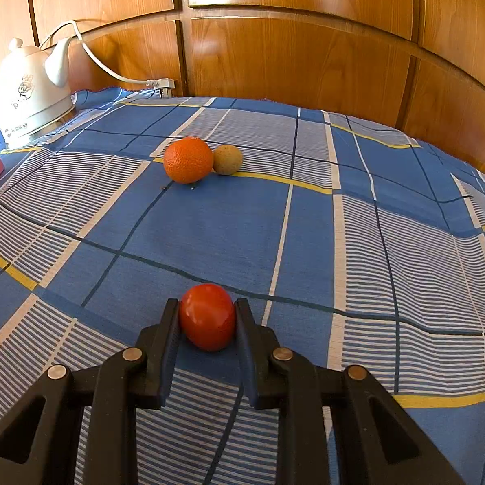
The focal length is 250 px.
Counting objects from the left edge of the photo, would the fruit @ (187, 160) be counted before the kettle?
no
If the kettle tows the fruit @ (187, 160) behind it, which way is the pair heading in the image, right or left?
left
Lowering the maximum range of a depth filter until one of the fruit @ (187, 160) or the kettle is dropped, which goes first?
the kettle
Would an on-camera flash light the fruit @ (187, 160) less strongly than the kettle?
no
